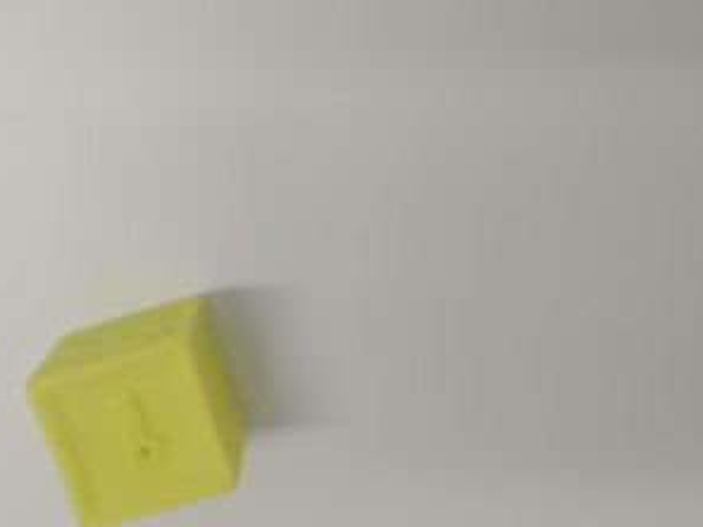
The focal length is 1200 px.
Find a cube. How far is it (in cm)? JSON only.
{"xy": [141, 430], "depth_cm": 38.4}
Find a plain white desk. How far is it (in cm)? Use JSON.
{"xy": [618, 122], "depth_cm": 39.9}
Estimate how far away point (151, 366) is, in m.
0.379
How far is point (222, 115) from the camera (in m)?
0.403
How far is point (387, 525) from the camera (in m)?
0.440
